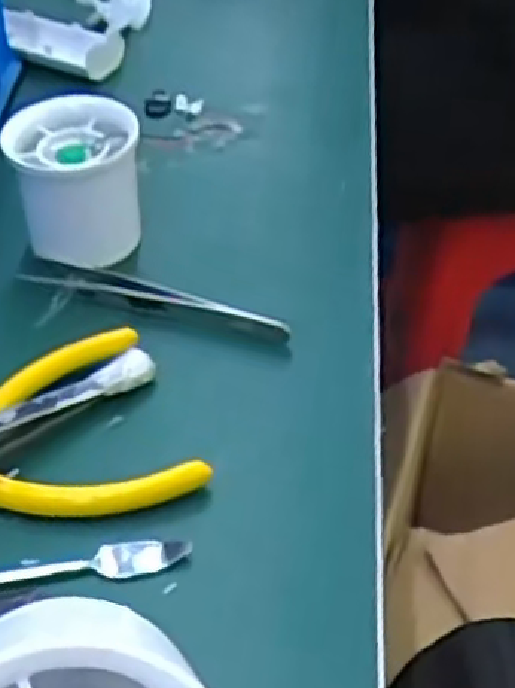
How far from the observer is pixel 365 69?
554mm

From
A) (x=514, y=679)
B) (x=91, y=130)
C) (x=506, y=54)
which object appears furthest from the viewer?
(x=506, y=54)

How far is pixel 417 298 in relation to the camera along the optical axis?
112.4cm

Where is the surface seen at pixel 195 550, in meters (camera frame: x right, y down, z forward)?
(-0.020, 0.069, 0.329)

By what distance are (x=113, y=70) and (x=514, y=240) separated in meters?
0.596

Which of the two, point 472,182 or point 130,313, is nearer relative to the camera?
point 130,313

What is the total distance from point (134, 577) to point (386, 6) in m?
0.613

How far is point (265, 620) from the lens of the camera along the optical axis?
32.1 centimetres

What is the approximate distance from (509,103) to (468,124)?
39mm

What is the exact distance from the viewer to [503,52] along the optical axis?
32.51 inches

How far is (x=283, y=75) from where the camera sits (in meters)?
0.568

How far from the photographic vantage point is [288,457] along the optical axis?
14.25 inches

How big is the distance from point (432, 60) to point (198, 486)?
0.594m

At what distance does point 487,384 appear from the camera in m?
0.999

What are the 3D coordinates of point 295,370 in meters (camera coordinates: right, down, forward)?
(0.014, 0.011, 0.396)

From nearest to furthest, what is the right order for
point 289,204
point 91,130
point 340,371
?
1. point 340,371
2. point 91,130
3. point 289,204

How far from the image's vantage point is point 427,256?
3.463 feet

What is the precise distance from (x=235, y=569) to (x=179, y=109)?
28.5cm

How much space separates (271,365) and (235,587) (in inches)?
4.06

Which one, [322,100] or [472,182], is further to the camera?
[472,182]

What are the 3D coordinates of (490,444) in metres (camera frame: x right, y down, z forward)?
(0.231, 0.103, 1.026)

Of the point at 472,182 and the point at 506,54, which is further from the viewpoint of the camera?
the point at 472,182

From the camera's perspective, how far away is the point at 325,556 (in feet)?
1.094
